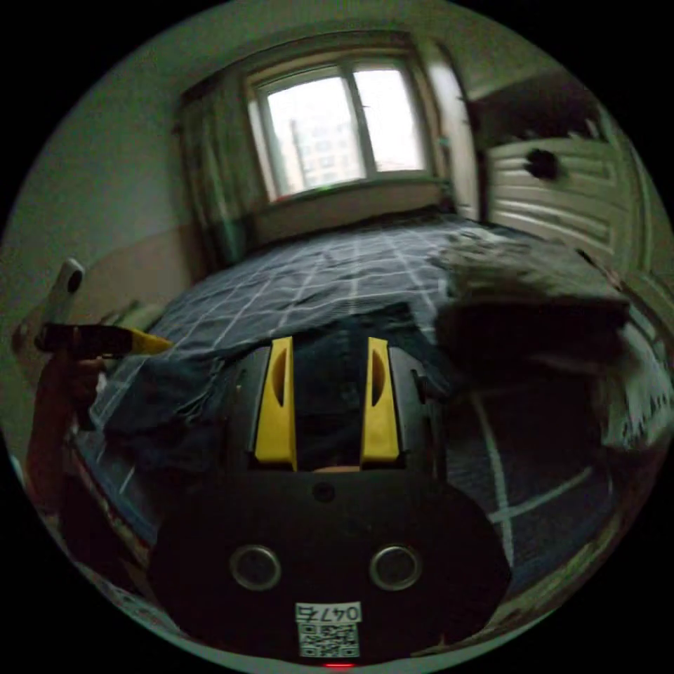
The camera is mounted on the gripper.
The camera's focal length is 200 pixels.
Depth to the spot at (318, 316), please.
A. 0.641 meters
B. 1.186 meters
A
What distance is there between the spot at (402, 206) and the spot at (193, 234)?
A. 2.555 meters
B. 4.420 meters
A
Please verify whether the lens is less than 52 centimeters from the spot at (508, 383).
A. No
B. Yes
B
